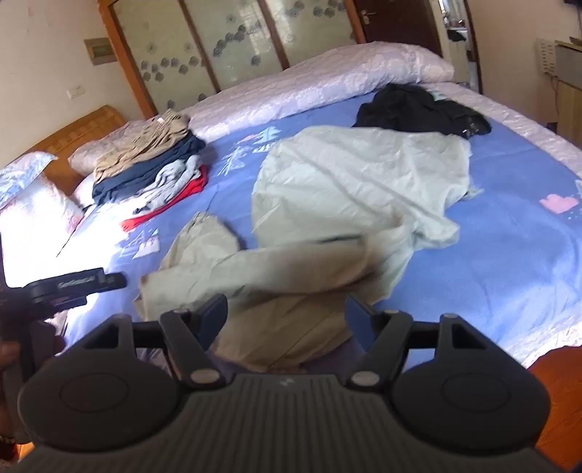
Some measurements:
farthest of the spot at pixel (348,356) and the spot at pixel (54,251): spot at pixel (54,251)
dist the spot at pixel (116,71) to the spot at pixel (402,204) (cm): 257.5
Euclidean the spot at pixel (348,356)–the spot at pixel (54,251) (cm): 107.1
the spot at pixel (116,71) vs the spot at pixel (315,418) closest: spot at pixel (315,418)
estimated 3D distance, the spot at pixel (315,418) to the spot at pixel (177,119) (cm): 69.1
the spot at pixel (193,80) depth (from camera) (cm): 201.2
